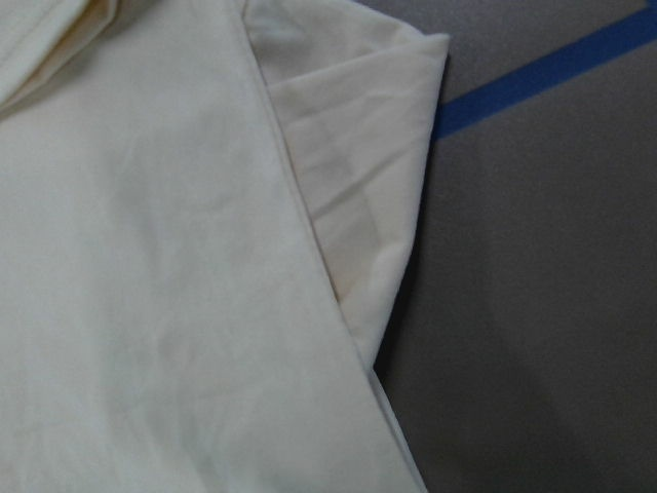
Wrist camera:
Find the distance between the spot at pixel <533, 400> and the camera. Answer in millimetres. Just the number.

154

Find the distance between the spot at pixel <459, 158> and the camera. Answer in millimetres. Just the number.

157

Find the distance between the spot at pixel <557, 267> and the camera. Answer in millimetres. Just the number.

151

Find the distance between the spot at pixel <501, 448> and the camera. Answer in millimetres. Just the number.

157

